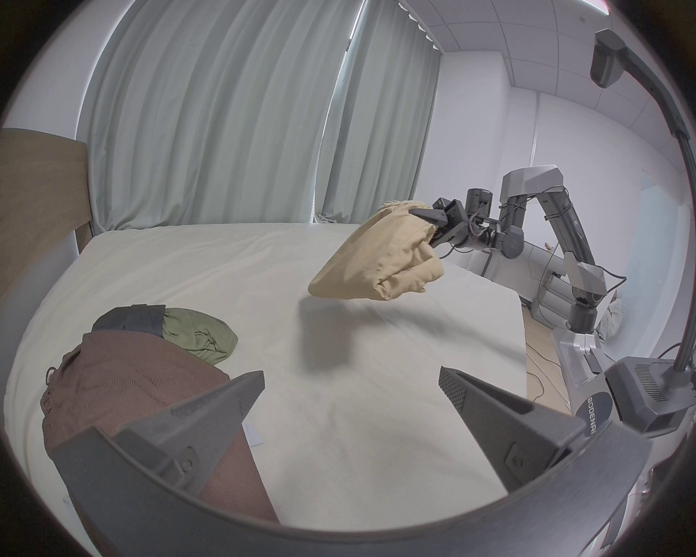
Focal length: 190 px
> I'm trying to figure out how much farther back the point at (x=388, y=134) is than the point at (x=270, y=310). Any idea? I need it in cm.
Around 112.1 centimetres.
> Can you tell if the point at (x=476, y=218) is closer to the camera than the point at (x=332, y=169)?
Yes.
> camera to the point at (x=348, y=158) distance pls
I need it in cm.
Around 135.2 centimetres.
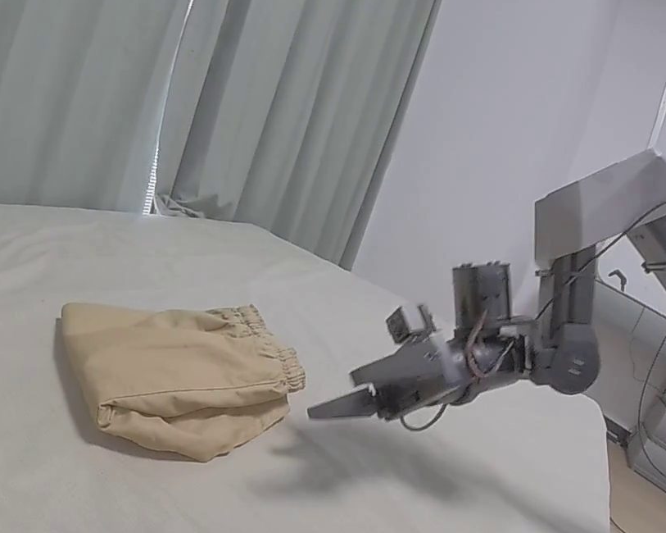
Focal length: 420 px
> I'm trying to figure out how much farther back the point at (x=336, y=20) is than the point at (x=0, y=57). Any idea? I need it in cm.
Around 90.7 centimetres.
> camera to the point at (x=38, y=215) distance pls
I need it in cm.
Around 95.0 centimetres.
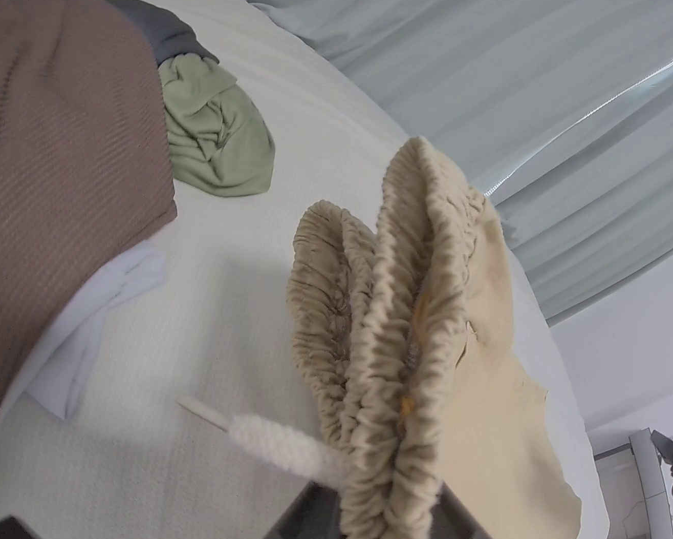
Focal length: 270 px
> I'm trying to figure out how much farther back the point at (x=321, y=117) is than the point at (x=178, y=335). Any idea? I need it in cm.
Around 27.7 centimetres.
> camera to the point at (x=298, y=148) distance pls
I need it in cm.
Around 28.2 centimetres.
